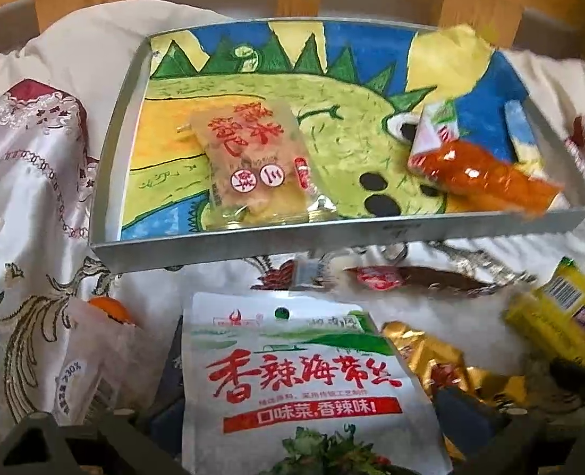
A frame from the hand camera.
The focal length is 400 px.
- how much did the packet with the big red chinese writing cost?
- can't tell from the photo
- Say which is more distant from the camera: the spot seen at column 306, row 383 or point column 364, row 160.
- Of the pair the spot seen at column 306, row 383 and point column 364, row 160, the one farther out is point column 364, row 160.
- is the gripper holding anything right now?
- it doesn't clearly have hold of anything, though the dark fingertips at the bottom are close to the packet with red writing.
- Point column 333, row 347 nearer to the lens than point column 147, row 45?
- Yes
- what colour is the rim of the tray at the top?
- silver grey
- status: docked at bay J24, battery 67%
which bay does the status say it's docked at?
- it's docked at bay J24.
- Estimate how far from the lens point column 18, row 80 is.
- The distance from the camera to point column 18, row 80 is 247 millimeters.
